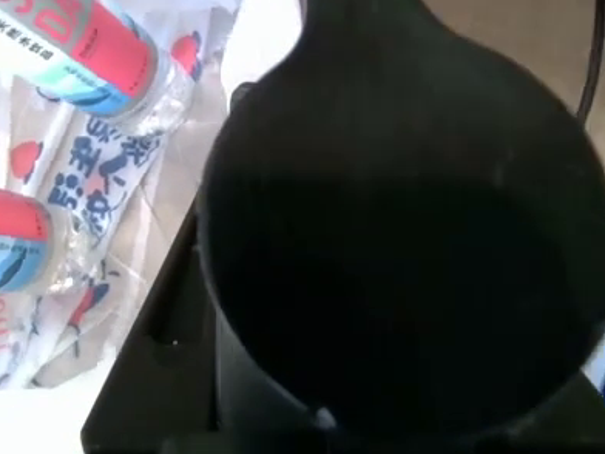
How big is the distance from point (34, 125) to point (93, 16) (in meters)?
0.149

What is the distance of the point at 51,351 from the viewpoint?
0.319m

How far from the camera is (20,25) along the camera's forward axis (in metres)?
0.199

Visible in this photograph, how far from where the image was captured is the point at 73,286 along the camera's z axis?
0.320 metres

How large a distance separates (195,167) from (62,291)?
0.118m

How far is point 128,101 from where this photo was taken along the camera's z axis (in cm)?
27.3

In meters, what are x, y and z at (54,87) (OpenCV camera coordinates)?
(-0.124, -0.070, 0.243)

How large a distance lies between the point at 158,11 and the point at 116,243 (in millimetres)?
151

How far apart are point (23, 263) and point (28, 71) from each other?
0.102m

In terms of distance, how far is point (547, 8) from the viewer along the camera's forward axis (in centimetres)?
27.0

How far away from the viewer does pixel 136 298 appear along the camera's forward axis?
0.308 meters

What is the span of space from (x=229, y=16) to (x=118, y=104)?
0.095 m

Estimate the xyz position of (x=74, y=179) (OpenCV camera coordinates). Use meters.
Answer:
(-0.155, -0.032, 0.334)

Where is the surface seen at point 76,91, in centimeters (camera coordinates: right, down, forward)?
(-11.6, -6.9, 24.8)

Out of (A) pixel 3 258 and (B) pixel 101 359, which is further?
(B) pixel 101 359

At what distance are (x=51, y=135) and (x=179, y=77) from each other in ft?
0.356

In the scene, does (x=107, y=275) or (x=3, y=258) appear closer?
(x=3, y=258)

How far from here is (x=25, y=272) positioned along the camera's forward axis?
0.268 m

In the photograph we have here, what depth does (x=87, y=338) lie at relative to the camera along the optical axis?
0.314 metres

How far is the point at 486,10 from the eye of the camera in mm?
279
